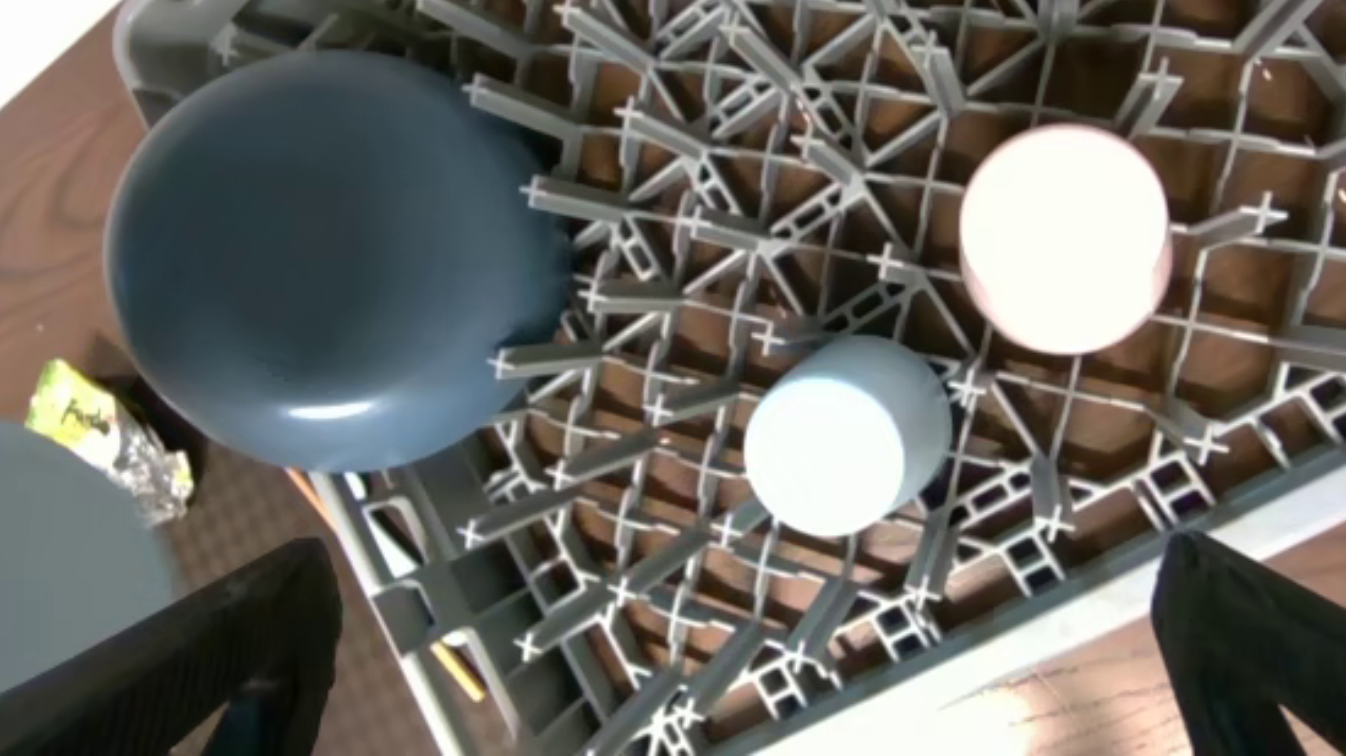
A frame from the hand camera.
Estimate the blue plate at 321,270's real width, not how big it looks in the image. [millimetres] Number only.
169
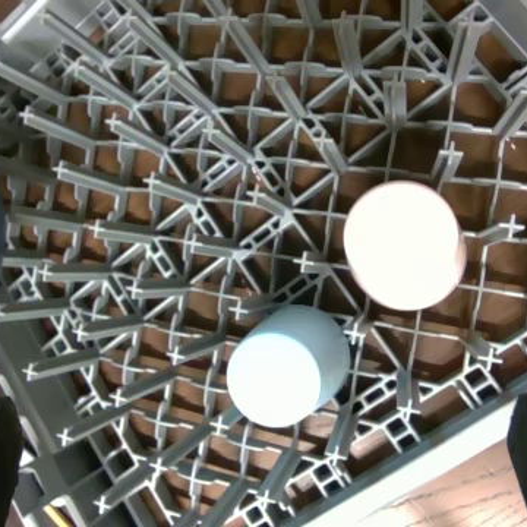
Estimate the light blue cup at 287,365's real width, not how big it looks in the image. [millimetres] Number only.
59
